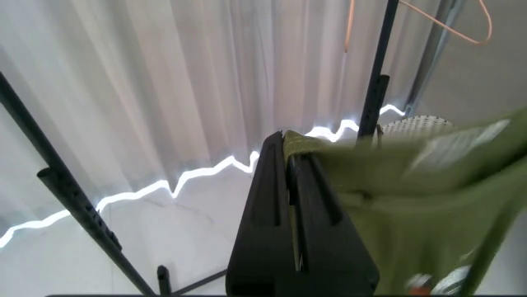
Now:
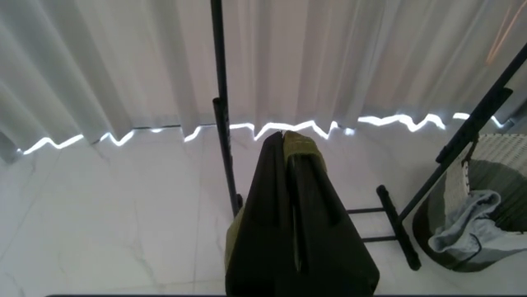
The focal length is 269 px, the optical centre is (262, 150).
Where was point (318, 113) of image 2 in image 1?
[233, 147]
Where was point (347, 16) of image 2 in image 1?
[227, 45]
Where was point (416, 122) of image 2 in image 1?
[334, 131]
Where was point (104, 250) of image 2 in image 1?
out of view
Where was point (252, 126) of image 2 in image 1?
[166, 182]
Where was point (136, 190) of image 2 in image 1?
out of view
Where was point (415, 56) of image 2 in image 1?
[307, 70]
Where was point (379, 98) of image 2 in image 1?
[289, 117]
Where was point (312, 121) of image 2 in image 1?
[231, 157]
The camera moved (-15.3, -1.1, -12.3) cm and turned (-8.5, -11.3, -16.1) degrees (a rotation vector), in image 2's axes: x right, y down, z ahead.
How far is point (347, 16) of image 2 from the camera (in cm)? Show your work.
In image 1: (227, 45)
Lens distortion: small
With the camera's turn undone = (227, 45) rotated by (8.5, 11.3, 16.1) degrees = (318, -3)
Parallax in x = 318 - 347 = -29 px
Pixels from centre = 318 - 262 = 56 px
Depth = (focal length · move right - pixels from centre · move ahead) / parallax = (269 · (-15.3) - 56 · (-12.3)) / (-29) = (-4115.7 - (-688.8)) / (-29) = -3426.9 / (-29) = 118.2 cm
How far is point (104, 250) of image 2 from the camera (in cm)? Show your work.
In image 1: out of view, so can't triangulate
Depth ≈ 112.9 cm
